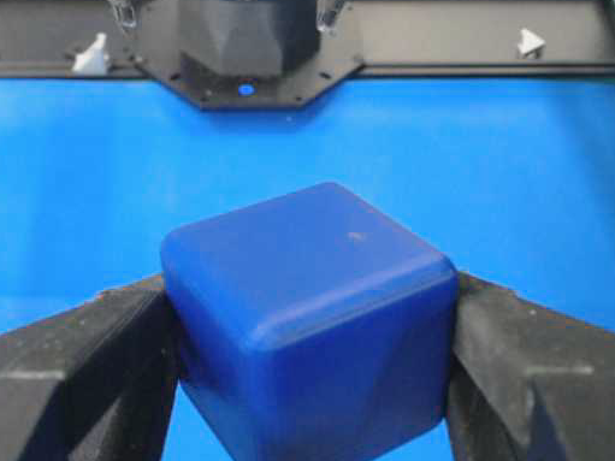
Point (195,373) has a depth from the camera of 139 millimeters.
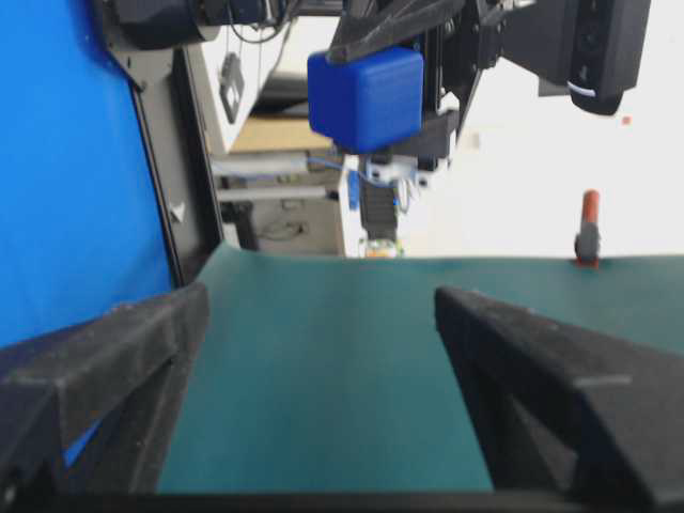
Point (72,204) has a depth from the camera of 606 millimeters.
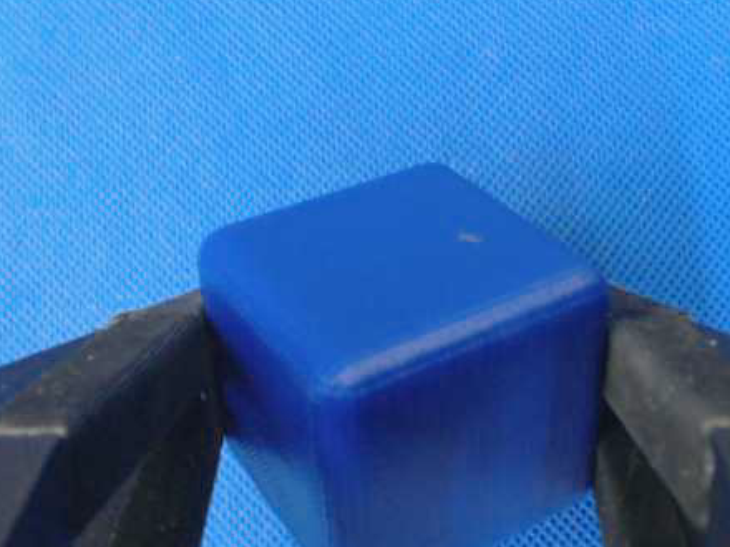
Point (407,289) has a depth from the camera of 127 millimeters.
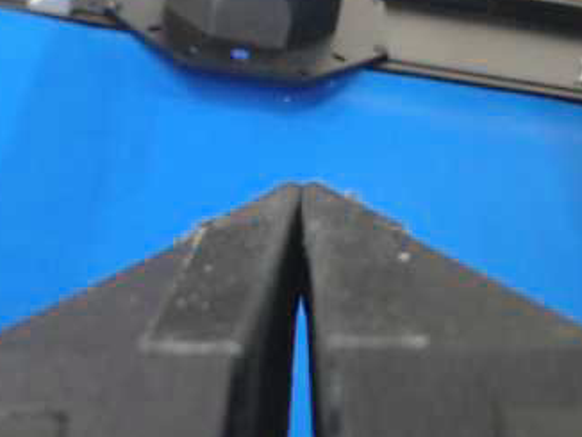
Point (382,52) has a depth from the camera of 779 millimeters.
